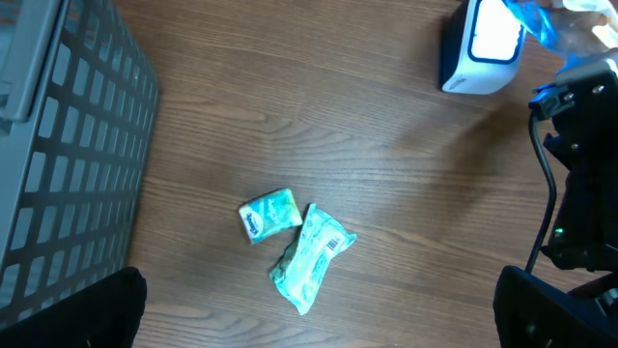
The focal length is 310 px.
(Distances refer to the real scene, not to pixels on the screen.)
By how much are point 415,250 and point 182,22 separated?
18.72 inches

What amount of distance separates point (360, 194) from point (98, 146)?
0.323m

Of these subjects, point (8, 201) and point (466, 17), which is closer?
point (8, 201)

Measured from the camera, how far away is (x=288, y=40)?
46.3cm

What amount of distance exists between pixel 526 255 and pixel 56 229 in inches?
23.03

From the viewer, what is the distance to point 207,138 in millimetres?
442

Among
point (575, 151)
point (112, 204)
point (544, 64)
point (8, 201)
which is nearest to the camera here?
point (8, 201)

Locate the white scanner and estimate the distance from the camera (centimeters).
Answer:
(482, 47), 41.7 centimeters

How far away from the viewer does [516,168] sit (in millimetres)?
486

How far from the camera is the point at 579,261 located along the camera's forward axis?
0.258m

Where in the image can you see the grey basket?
(67,145)

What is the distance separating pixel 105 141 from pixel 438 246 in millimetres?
441

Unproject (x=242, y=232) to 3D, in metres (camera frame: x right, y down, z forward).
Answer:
(-0.095, 0.080, 0.440)

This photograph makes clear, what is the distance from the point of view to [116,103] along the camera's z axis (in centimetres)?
28.9

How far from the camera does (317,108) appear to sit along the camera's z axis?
46.1 cm

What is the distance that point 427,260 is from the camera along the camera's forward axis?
46.4 centimetres

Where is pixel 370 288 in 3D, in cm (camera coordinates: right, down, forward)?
(8.6, 16.4, 45.3)

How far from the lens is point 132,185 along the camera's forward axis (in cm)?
37.7

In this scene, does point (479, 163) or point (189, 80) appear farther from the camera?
point (479, 163)
